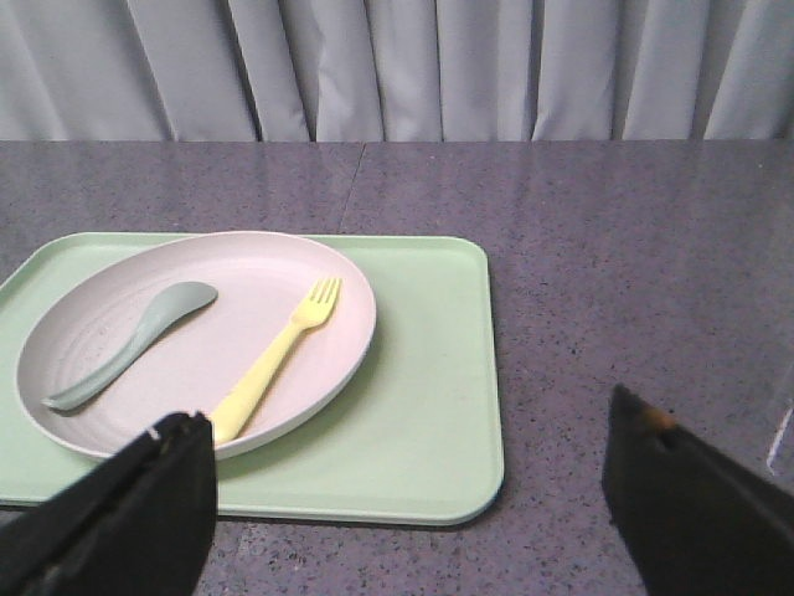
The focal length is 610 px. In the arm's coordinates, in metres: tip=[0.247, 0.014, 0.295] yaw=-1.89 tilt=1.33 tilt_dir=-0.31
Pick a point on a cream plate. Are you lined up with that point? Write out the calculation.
Cream plate: pixel (263, 272)
Where the gripper would land if lowered vertically: below the image
Offset right in the image: about -0.118 m
Offset up in the image: about 0.329 m
Image right, in the arm's axes = (cos(yaw), sin(yaw)) = (cos(-1.89), sin(-1.89)) = (-0.314, -0.949)
Image up, in the arm's axes = (-sin(yaw), cos(yaw)) = (0.949, -0.314)
Move = offset right * image right + offset up * image up = -0.118 * (-0.314, -0.949) + 0.329 * (0.949, -0.314) = (0.349, 0.009) m
Target = tip + move = (0.247, 0.014) + (0.349, 0.009) = (0.596, 0.023) m
Distance to move = sqrt(0.349^2 + 0.009^2) = 0.349 m
Lined up (within 0.02 m)? 0.349 >= 0.02, so no
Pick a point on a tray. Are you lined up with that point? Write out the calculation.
Tray: pixel (403, 450)
Where the gripper would land if lowered vertically: below the image
Offset right in the image: about -0.011 m
Offset up in the image: about 0.158 m
Image right, in the arm's axes = (cos(yaw), sin(yaw)) = (cos(-1.89), sin(-1.89)) = (-0.314, -0.949)
Image up, in the arm's axes = (-sin(yaw), cos(yaw)) = (0.949, -0.314)
Move = offset right * image right + offset up * image up = -0.011 * (-0.314, -0.949) + 0.158 * (0.949, -0.314) = (0.153, -0.039) m
Target = tip + move = (0.247, 0.014) + (0.153, -0.039) = (0.400, -0.025) m
Distance to move = sqrt(0.153^2 + (-0.039)^2) = 0.158 m
Lined up (within 0.02 m)? 0.158 >= 0.02, so no
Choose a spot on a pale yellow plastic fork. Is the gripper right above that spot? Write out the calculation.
Pale yellow plastic fork: pixel (232, 412)
Where the gripper would land if lowered vertically: below the image
Offset right in the image: about -0.111 m
Offset up in the image: about 0.180 m
Image right, in the arm's axes = (cos(yaw), sin(yaw)) = (cos(-1.89), sin(-1.89)) = (-0.314, -0.949)
Image up, in the arm's axes = (-sin(yaw), cos(yaw)) = (0.949, -0.314)
Move = offset right * image right + offset up * image up = -0.111 * (-0.314, -0.949) + 0.180 * (0.949, -0.314) = (0.206, 0.049) m
Target = tip + move = (0.247, 0.014) + (0.206, 0.049) = (0.453, 0.063) m
Distance to move = sqrt(0.206^2 + 0.049^2) = 0.212 m
Lined up (within 0.02 m)? 0.212 >= 0.02, so no
